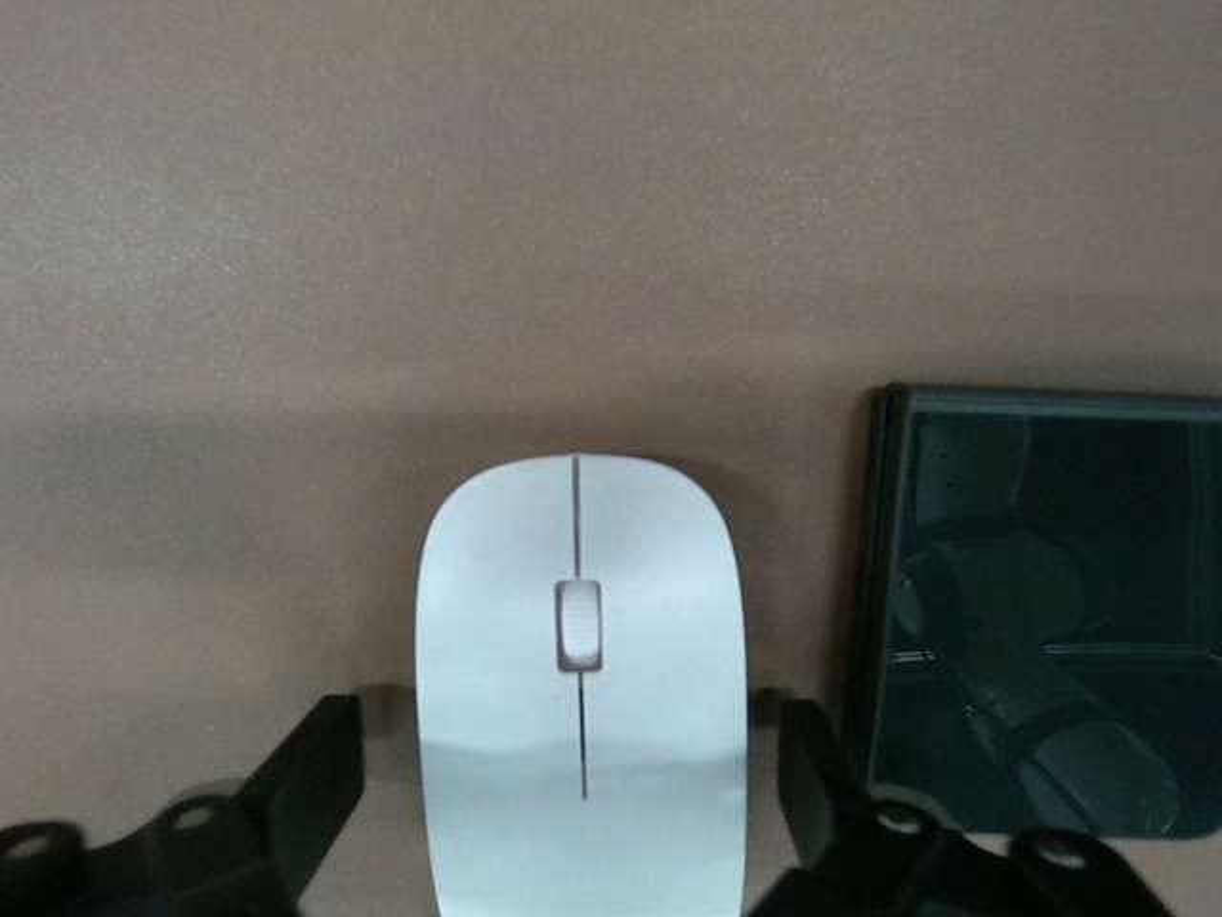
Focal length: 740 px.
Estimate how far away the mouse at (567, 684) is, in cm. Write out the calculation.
Real size ≈ 5.5 cm
Edge pixels: (417, 684), (745, 684)
Size in the image = 745 - 417 = 328 px
Distance from the camera = focal length × real size / size in the image = 740 × 5.5 / 328 = 12.4 cm
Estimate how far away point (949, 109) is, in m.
0.13
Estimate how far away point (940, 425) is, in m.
0.12
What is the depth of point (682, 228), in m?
0.13
